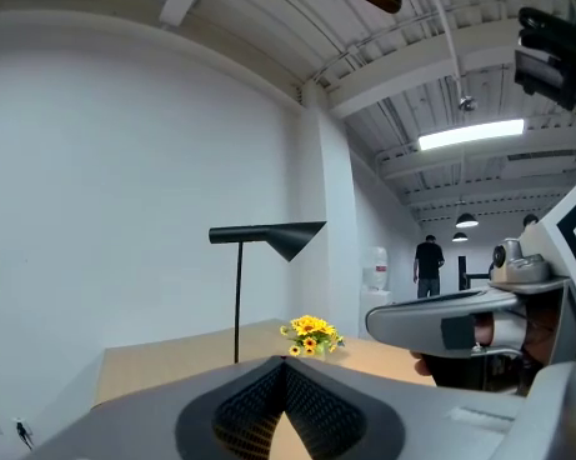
> Which is further off, the sunflowers at <310, 335> or the surface at <415, 215>?
surface at <415, 215>
> Which is further off, the lamp at <258, 235> or the surface at <411, 239>?
surface at <411, 239>
> Which is further off, the surface at <201, 221> or the surface at <302, 290>?
surface at <302, 290>
> Which is further off, the surface at <311, 228> or the surface at <405, 210>?
surface at <405, 210>
> distance from camera to the surface at <324, 278>, in m? Just the number.
1.25
> What's the spatial distance between the lamp at <258, 235> and the sunflowers at <310, 335>, in m? Just the number.
0.34
